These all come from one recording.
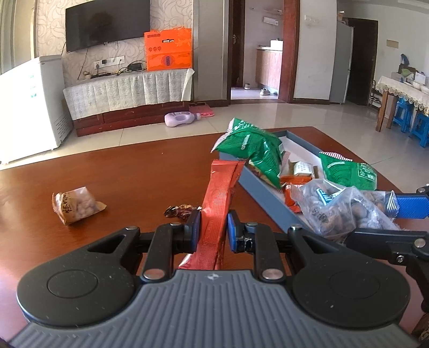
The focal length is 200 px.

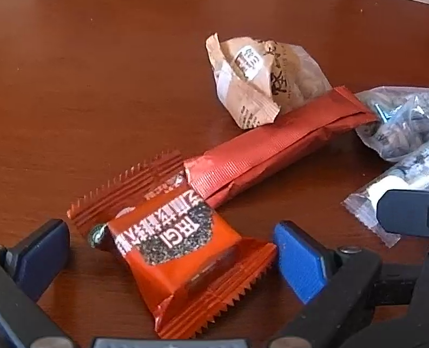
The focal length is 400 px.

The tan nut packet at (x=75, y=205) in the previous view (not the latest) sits 0.230 m from the camera.
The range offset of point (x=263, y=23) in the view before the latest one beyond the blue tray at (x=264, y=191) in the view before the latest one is 2.717 m.
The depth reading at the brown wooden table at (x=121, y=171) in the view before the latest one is 0.349 m.
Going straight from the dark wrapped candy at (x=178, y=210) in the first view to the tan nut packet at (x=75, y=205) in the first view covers 0.152 m.
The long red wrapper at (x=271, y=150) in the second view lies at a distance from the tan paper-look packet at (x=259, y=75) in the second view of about 0.037 m.
